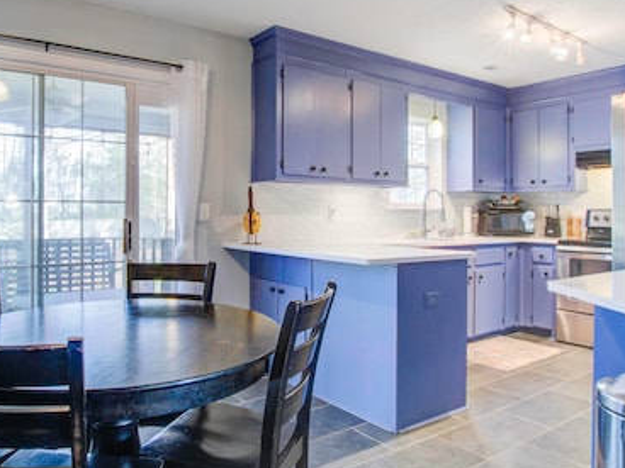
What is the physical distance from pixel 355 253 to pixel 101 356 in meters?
1.77

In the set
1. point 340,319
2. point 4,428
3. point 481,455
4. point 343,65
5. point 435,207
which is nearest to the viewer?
point 4,428

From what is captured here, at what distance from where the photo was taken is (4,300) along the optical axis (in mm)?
2804

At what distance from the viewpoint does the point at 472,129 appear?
5.24 meters

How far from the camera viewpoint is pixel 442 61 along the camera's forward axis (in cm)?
448

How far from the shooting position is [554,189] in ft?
17.2

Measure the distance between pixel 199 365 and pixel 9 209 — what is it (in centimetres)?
219

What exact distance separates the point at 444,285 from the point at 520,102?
3.41 m

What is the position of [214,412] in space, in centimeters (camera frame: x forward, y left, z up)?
(178, 35, -63)

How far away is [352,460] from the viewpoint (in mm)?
2444

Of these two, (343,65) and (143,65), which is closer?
(143,65)

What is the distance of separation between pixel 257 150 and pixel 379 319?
168 centimetres

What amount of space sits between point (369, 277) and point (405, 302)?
0.77 ft

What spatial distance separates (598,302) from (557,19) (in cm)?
268

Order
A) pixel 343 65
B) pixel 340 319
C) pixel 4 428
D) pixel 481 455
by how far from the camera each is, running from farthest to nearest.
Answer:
pixel 343 65, pixel 340 319, pixel 481 455, pixel 4 428

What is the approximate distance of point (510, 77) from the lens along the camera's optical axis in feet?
16.6

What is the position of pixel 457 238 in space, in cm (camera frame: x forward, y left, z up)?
(519, -143, -3)

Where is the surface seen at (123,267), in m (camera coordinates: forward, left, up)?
(3.23, 1.28, -0.22)

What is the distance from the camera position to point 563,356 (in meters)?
4.32

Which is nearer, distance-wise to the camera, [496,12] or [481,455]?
[481,455]

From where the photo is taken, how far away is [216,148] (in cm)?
357

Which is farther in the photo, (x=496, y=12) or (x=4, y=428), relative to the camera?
(x=496, y=12)

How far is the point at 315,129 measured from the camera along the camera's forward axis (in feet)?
12.5
